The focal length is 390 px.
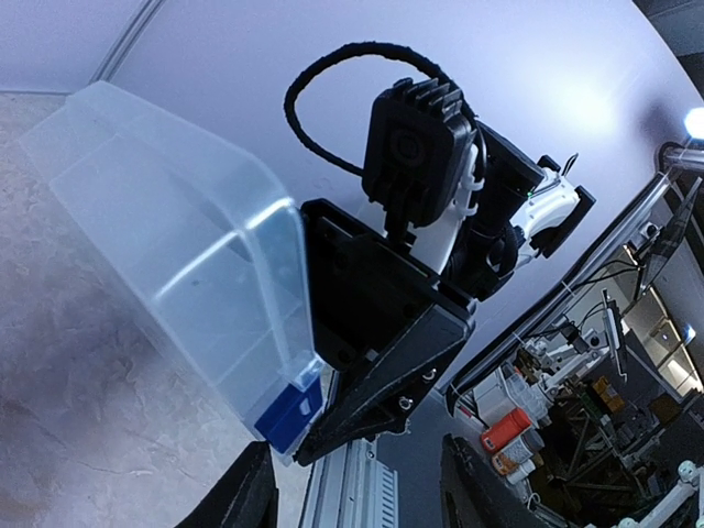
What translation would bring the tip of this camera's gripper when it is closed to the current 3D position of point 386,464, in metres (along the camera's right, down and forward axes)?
(0.043, 0.219, 0.382)

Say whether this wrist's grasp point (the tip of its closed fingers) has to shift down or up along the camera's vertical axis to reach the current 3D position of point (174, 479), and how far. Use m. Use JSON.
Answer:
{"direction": "down", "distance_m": 0.124}

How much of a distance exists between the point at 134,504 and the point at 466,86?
2.437 ft

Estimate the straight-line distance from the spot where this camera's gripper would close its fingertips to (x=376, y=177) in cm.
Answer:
10.2

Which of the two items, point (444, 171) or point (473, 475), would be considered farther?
point (444, 171)

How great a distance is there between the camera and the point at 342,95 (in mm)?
651

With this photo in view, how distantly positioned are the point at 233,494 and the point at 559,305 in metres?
0.792

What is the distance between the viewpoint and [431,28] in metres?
0.601

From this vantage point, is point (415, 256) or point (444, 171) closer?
point (444, 171)

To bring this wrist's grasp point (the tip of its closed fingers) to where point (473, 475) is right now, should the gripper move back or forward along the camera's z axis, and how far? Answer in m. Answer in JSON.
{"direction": "back", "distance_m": 0.022}

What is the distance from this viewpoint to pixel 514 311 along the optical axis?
0.754 meters

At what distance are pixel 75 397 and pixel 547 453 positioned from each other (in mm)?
3854

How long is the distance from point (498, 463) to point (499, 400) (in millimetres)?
173

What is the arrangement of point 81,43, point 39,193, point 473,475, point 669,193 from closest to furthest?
point 473,475 → point 39,193 → point 81,43 → point 669,193

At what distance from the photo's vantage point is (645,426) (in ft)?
8.592

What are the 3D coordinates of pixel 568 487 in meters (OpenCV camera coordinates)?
(1.854, 1.927, 2.619)

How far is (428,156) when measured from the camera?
0.131 m

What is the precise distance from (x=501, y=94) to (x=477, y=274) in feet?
1.655

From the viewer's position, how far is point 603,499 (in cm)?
236.7

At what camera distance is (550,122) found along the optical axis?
0.635 m

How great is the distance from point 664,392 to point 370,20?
3904 millimetres

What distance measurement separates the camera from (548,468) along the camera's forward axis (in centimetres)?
276.4

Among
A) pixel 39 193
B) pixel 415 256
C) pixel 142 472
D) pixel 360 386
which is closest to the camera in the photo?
pixel 360 386

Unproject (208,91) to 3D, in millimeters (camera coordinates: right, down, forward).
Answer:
(-279, -332, 663)

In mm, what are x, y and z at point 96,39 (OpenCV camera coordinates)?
(-497, -436, 546)

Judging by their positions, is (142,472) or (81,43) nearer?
(142,472)

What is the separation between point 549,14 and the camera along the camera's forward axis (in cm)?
56.8
